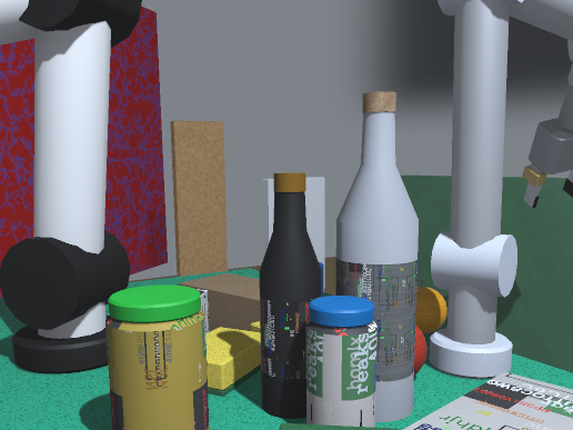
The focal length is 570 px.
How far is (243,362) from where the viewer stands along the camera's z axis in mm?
614

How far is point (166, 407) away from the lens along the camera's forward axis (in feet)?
1.442

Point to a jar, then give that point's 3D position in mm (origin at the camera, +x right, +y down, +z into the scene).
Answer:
(341,361), at (45, 122, 463)

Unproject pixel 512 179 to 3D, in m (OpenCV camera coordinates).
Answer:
(0.432, -0.065, 1.122)

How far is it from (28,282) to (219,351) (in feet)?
0.794

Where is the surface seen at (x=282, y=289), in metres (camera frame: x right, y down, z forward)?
(-0.004, 0.069, 0.516)

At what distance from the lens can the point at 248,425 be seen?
514 millimetres

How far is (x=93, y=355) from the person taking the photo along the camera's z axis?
651 millimetres

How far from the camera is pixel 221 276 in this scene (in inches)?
35.34

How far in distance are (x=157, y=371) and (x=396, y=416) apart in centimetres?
23.4

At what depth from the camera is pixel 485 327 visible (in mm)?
639

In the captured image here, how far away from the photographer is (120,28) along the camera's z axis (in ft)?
2.250

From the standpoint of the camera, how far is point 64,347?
637mm

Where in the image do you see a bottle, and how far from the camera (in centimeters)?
(287,300), 51.7 centimeters

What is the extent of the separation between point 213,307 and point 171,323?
14.32 inches

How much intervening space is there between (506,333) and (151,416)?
897 mm
